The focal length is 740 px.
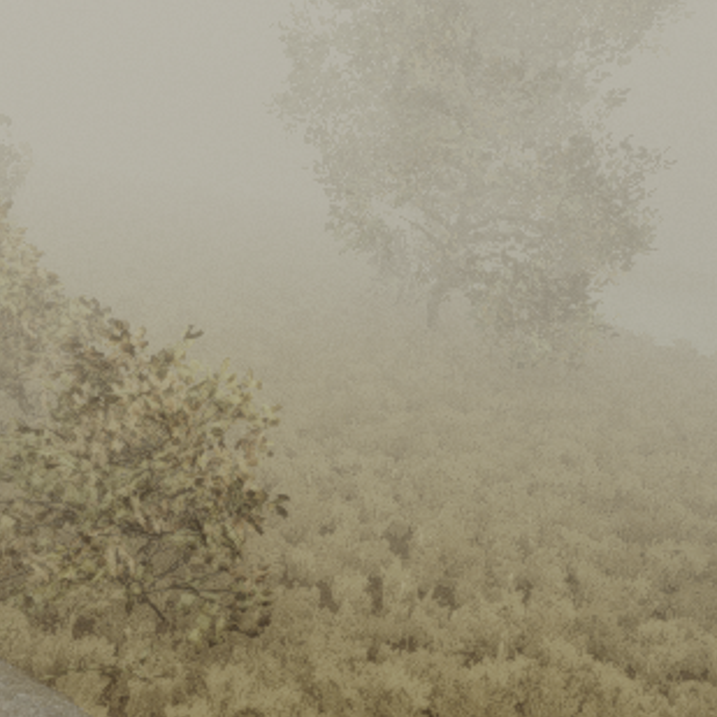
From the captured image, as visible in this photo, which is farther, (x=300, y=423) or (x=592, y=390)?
(x=592, y=390)

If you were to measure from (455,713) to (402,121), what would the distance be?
12615 millimetres

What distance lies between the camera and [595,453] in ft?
48.9

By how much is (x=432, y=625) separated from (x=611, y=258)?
1314cm

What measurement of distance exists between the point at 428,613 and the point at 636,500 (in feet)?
18.3

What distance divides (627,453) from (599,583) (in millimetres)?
6034

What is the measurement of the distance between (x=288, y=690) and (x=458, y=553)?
11.3 ft

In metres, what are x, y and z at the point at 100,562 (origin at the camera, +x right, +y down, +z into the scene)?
(-2.34, 1.84, 6.70)

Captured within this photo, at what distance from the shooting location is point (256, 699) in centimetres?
702

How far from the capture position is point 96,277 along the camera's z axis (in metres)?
22.4

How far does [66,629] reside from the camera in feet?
24.8

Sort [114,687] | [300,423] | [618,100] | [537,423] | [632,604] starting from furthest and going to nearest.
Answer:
[618,100] > [537,423] > [300,423] > [632,604] > [114,687]

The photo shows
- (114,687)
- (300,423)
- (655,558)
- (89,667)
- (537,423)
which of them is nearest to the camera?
(89,667)

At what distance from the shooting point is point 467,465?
42.4ft

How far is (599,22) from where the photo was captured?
17449 mm

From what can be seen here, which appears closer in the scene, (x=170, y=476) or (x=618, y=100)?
(x=170, y=476)

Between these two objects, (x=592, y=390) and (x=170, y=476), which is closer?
(x=170, y=476)

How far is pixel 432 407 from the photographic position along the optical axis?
49.6 ft

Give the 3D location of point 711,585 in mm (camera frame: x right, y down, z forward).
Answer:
(5002, 3217, 10853)

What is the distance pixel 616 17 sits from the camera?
16.9 m
